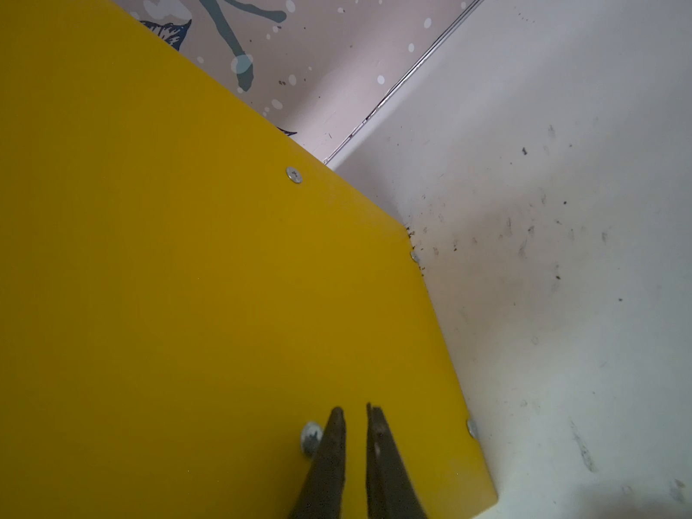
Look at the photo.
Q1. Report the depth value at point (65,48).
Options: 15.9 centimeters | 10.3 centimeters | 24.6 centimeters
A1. 10.3 centimeters

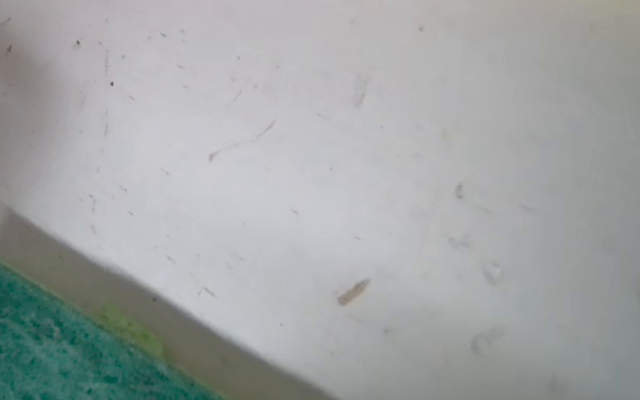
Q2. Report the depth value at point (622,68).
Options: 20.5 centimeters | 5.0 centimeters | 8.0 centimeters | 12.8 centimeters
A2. 12.8 centimeters

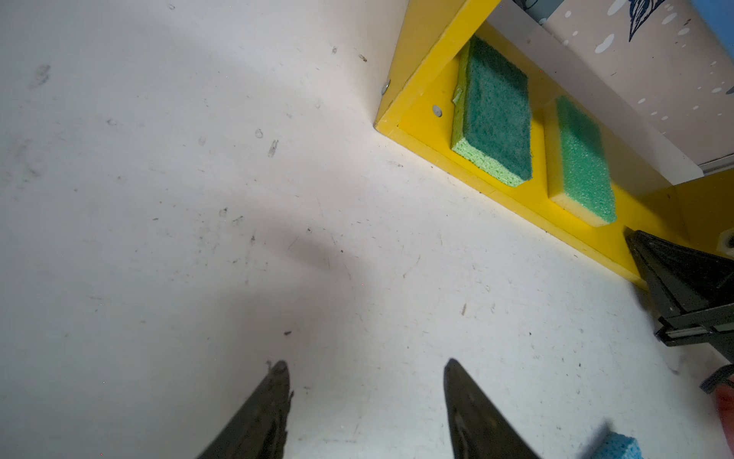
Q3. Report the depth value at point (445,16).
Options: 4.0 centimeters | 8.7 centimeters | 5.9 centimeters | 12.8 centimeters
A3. 12.8 centimeters

